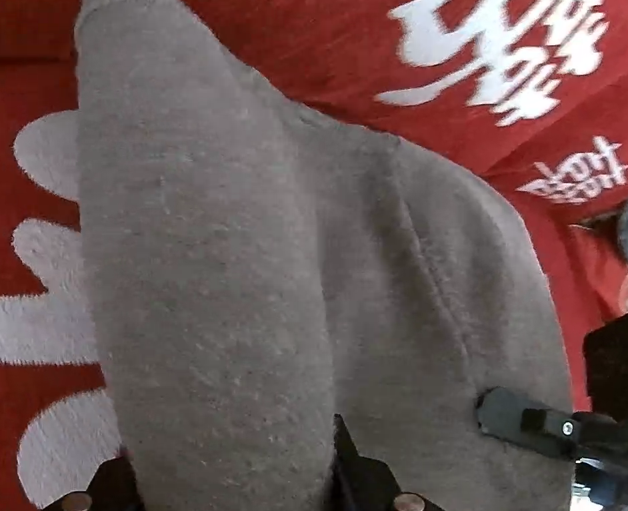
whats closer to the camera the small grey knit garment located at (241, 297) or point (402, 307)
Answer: The nearer one is the small grey knit garment located at (241, 297).
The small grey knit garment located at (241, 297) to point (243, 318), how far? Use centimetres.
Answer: Roughly 0.5 cm in a straight line.
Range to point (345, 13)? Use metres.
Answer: 0.166 m.
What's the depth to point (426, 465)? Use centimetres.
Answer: It's 14.5 cm away.
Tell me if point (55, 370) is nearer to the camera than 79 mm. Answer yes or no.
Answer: No.
